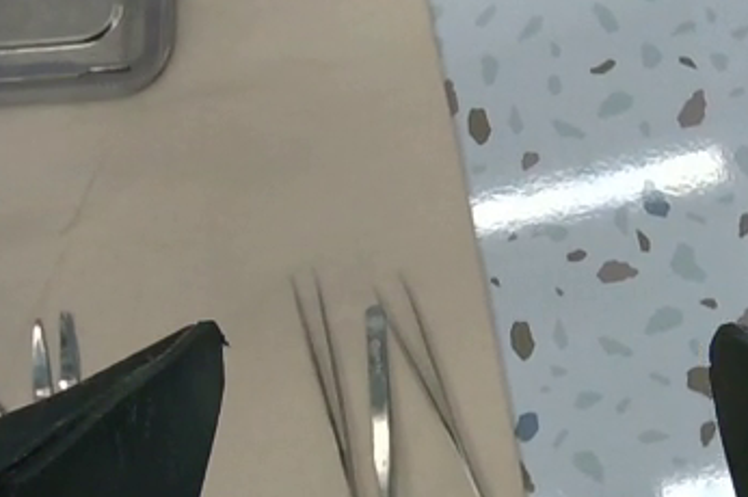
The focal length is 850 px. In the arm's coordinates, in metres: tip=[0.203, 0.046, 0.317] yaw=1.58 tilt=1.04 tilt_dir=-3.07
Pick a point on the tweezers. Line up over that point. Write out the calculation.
Tweezers: at (381, 405)
Where the gripper would land: (539, 367)
Error right in the picture ≈ -0.083 m
Error up in the picture ≈ -0.019 m
Picture right, in the arm's axes = (cos(yaw), sin(yaw)) = (cos(1.58), sin(1.58)) = (-0.009, 1.000)
Picture up, in the arm's axes = (-sin(yaw), cos(yaw)) = (-1.000, -0.009)
Move = error right × picture right + error up × picture up = -0.083 × (-0.009, 1.000) + (-0.019) × (-1.000, -0.009) = (0.020, -0.083) m
Target = tip + move = (0.203, 0.046) + (0.020, -0.083) = (0.223, -0.037) m
Length of the move = √(0.020² + (-0.083)²) = 0.085 m
Lined up before moving (within 0.02 m)? 0.085 ≥ 0.02, so no
